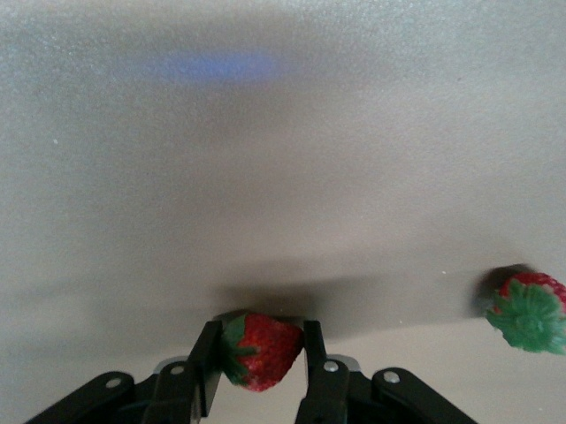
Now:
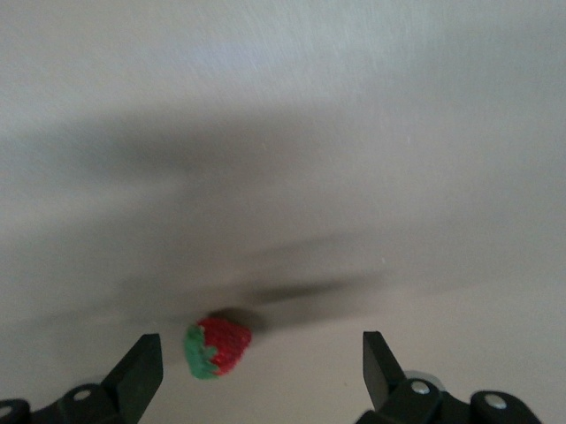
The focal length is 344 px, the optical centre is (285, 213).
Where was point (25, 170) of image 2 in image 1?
[381, 29]
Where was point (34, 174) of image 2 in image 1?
[393, 37]
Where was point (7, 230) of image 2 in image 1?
[315, 126]
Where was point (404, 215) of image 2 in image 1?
out of view
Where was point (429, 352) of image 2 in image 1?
out of view
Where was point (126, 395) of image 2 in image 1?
on the gripper
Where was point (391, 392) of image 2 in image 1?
on the gripper
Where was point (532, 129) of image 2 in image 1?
out of view
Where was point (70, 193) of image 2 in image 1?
[430, 76]
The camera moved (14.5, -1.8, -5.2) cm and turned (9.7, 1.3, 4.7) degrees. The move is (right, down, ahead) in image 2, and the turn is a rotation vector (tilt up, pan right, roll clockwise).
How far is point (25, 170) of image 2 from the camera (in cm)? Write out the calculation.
In image 1: (381, 29)
Lens distortion: small
Without the rotation = (381, 29) rotated by (-9.7, -1.3, -4.7) degrees = (354, 93)
Disparity in x = 354 − 25 = 329 px
Pixels from centre = 354 − 285 = 69 px
Depth = (focal length × move right − pixels from centre × move ahead) ÷ disparity = (344 × 14.5 − 69 × (-5.2)) ÷ 329 = (4988 − (-358.8)) ÷ 329 = 5346.8 ÷ 329 = 16.3 cm
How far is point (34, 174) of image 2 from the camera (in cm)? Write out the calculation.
In image 1: (393, 37)
Lens distortion: small
Without the rotation = (393, 37) rotated by (-9.7, -1.3, -4.7) degrees = (366, 99)
Disparity in x = 366 − 34 = 332 px
Pixels from centre = 366 − 285 = 81 px
Depth = (focal length × move right − pixels from centre × move ahead) ÷ disparity = (344 × 14.5 − 81 × (-5.2)) ÷ 332 = (4988 − (-421.2)) ÷ 332 = 5409.2 ÷ 332 = 16.3 cm
